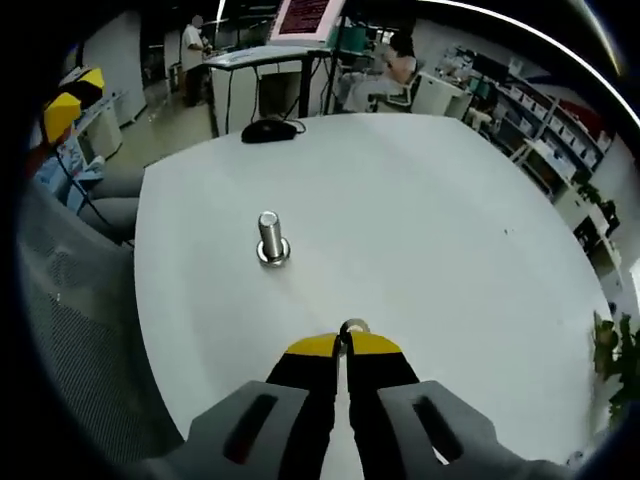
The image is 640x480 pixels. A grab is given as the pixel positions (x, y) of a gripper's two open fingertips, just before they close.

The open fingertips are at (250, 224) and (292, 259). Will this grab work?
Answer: Yes

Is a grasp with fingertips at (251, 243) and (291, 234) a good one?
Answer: Yes

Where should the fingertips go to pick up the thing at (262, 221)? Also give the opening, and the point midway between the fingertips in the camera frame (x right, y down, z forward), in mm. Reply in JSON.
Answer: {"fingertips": [[251, 242], [291, 235]], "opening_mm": 41, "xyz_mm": [-64, 0, 198]}

